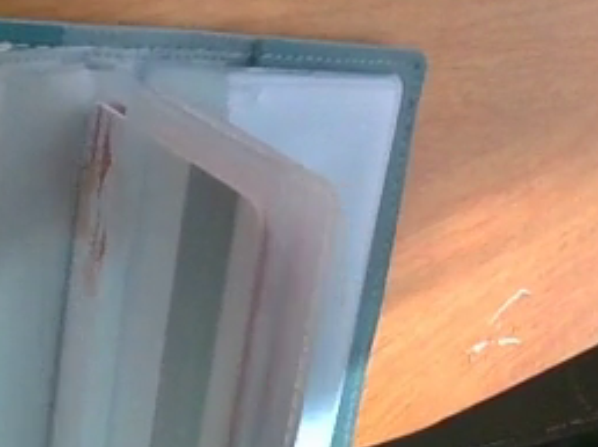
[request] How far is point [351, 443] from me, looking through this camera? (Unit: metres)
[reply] 0.243 metres.
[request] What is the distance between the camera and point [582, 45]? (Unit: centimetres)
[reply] 29.5 centimetres.
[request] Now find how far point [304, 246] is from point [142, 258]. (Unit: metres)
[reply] 0.037 metres.
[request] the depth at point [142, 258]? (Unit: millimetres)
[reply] 121 millimetres.
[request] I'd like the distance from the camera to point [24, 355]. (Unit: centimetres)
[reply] 13.4 centimetres.
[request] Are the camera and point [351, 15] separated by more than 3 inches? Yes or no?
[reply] Yes.
